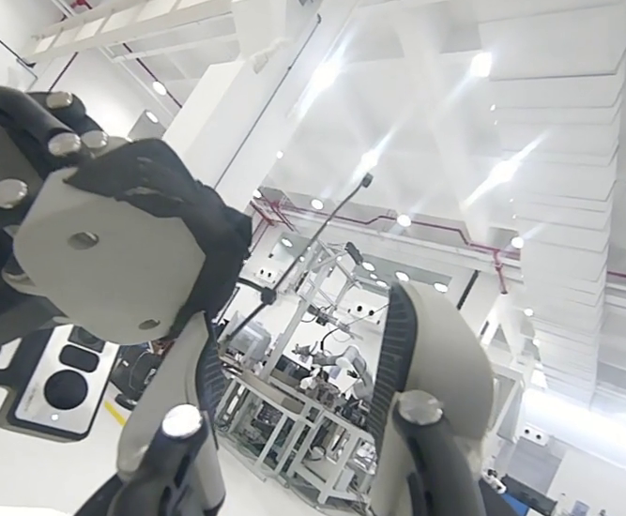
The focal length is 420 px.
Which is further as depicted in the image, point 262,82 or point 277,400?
point 262,82

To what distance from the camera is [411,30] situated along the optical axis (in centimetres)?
424.1

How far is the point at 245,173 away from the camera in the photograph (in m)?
4.94

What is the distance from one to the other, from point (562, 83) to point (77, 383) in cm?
433.2

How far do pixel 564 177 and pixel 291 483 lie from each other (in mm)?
3987

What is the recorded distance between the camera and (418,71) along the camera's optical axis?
4.45 m

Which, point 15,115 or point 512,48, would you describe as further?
point 512,48

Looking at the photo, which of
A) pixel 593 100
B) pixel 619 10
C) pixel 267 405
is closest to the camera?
pixel 619 10

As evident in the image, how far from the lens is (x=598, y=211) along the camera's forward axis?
14.428 feet

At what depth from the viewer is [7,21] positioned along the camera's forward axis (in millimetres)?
6504

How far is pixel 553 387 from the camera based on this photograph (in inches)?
254.08

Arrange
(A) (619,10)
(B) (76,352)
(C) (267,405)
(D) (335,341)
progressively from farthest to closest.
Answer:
(D) (335,341)
(C) (267,405)
(A) (619,10)
(B) (76,352)

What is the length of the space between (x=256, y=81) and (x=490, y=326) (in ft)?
16.35

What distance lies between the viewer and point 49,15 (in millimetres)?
6875

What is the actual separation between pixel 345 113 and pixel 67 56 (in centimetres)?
443.9

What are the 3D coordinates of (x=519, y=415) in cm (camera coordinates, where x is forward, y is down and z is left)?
(633.2, 249.9, -321.7)

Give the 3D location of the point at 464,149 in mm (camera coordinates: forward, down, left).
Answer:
(4866, -1138, -1655)

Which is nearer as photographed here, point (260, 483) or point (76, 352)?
point (76, 352)

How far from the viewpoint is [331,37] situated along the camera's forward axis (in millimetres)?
4813

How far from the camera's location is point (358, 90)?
5148 millimetres

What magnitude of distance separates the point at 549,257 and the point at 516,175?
4.180ft

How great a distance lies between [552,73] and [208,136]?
3166mm

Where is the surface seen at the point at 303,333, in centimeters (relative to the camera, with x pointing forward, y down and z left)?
(476.8, 91.3, 11.7)
